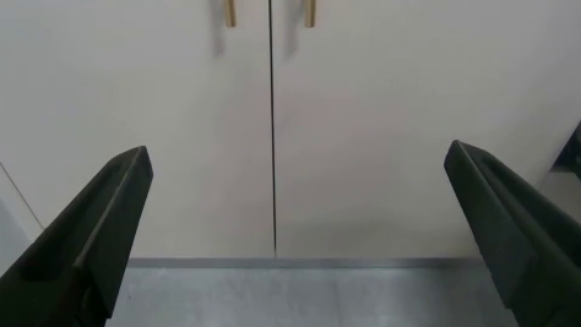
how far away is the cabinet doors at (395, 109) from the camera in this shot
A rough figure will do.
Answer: 52 cm from the camera.
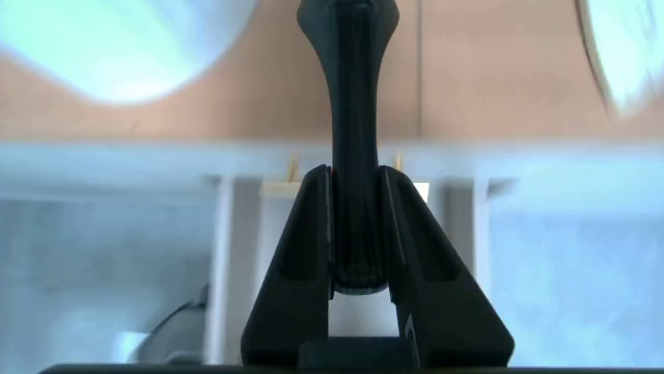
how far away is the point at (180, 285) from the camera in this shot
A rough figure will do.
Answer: 103 cm from the camera.
